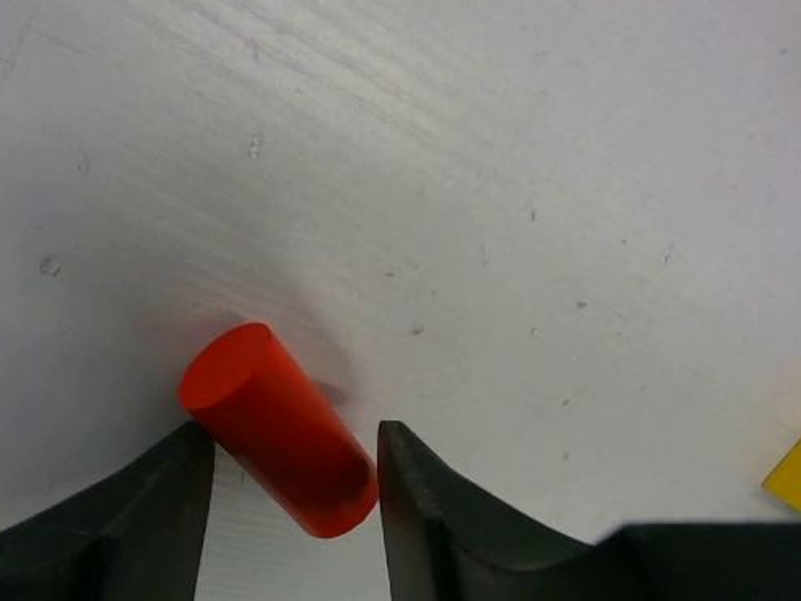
the red-orange cylinder length: 0.054m
the red-orange cylinder distance from viewpoint: 0.130m
the red-orange cylinder width estimate: 0.023m
